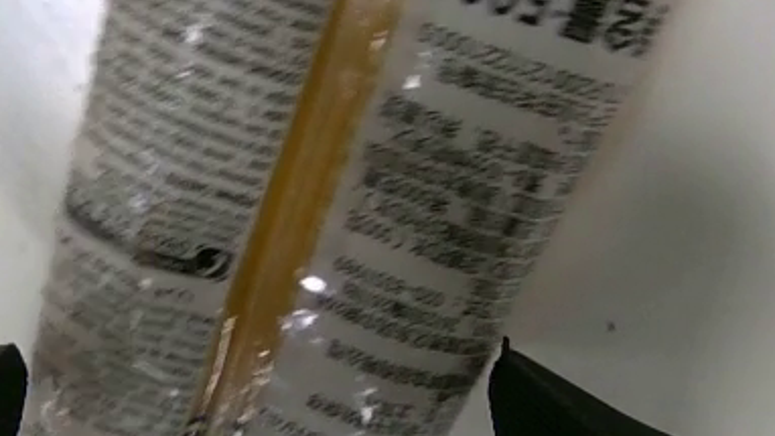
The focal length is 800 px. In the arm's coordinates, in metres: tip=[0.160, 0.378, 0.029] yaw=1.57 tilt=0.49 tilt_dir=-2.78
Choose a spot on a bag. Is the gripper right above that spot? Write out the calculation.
Bag: at (329, 191)
Spot straight below the gripper: (255, 364)
Error right in the picture ≈ 0.013 m
Error up in the picture ≈ 0.035 m
Picture right, in the arm's axes = (cos(yaw), sin(yaw)) = (cos(1.57), sin(1.57)) = (0.001, 1.000)
Picture up, in the arm's axes = (-sin(yaw), cos(yaw)) = (-1.000, 0.001)
Move = error right × picture right + error up × picture up = 0.013 × (0.001, 1.000) + 0.035 × (-1.000, 0.001) = (-0.035, 0.013) m
Goal = tip + move = (0.160, 0.378) + (-0.035, 0.013) = (0.125, 0.391) m
Distance to move = √((-0.035)² + 0.013²) = 0.037 m
Lined up (within 0.02 m)? 0.037 ≥ 0.02, so no
